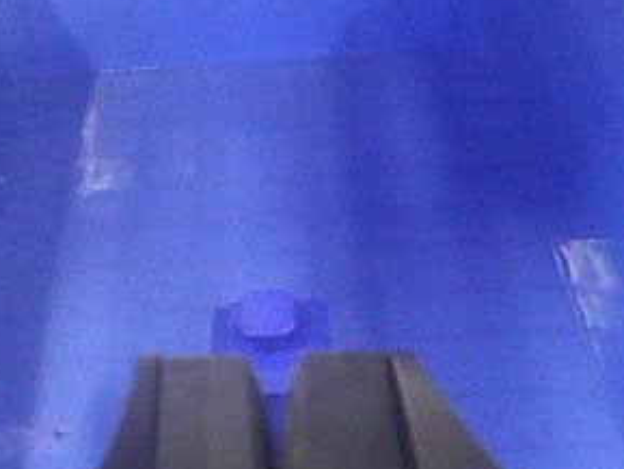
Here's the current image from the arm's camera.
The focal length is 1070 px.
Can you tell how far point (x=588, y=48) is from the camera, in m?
About 0.468 m.
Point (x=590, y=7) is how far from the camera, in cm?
46.0 cm or so.
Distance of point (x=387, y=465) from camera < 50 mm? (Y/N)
N.
